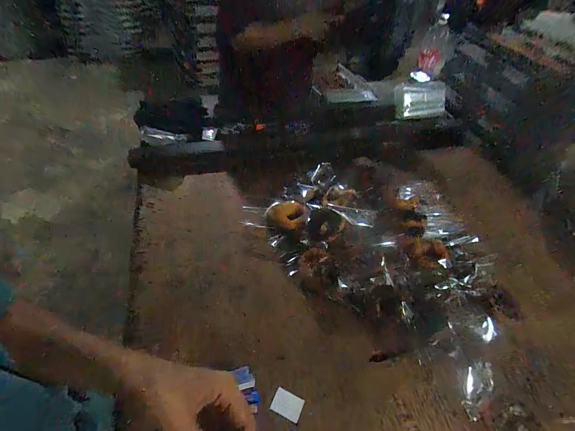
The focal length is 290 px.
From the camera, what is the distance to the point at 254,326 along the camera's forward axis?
608mm

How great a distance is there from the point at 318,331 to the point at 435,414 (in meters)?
0.246

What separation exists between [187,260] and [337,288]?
354 millimetres

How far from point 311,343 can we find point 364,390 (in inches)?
5.02

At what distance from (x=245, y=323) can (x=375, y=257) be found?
0.315m

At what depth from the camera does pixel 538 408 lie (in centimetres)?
52.7

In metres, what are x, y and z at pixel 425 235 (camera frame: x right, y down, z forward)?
(0.330, 0.047, 0.691)

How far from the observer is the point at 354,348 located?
0.585 metres

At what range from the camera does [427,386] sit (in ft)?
1.790

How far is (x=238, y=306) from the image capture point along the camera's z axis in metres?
0.628

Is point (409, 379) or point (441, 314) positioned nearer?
point (409, 379)

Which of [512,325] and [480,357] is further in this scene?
[512,325]

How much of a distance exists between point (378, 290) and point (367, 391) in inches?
7.56

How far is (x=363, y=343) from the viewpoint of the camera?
0.589 metres

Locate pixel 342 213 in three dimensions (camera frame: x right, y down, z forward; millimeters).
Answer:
(129, -5, 680)

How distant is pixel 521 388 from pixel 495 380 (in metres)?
0.049

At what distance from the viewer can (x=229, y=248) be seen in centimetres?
70.1

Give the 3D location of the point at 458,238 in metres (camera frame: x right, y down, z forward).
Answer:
(0.427, 0.057, 0.723)

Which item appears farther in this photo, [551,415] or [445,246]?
[445,246]

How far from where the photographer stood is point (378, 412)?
20.41 inches

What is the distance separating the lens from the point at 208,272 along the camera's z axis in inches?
26.56
